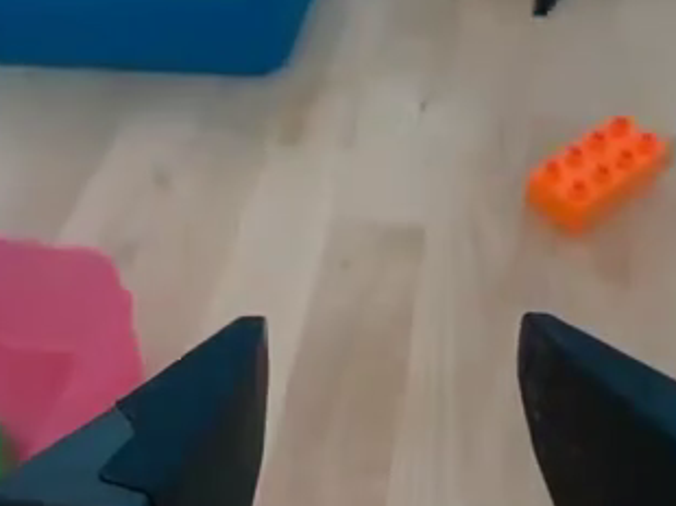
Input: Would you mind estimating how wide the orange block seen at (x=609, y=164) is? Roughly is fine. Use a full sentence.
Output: The span of the orange block seen at (x=609, y=164) from edge to edge is 4 centimetres.
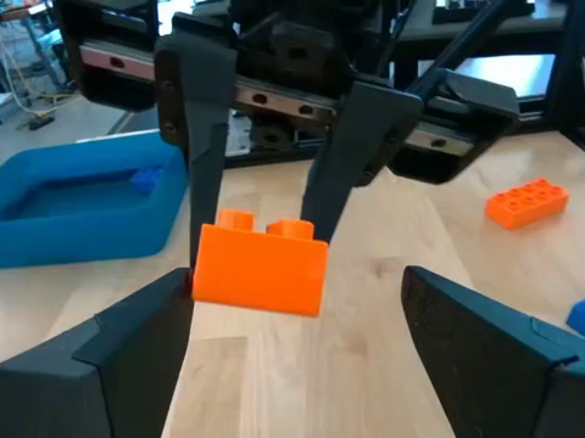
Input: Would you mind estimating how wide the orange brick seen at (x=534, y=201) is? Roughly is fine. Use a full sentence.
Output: The span of the orange brick seen at (x=534, y=201) from edge to edge is 4 centimetres.
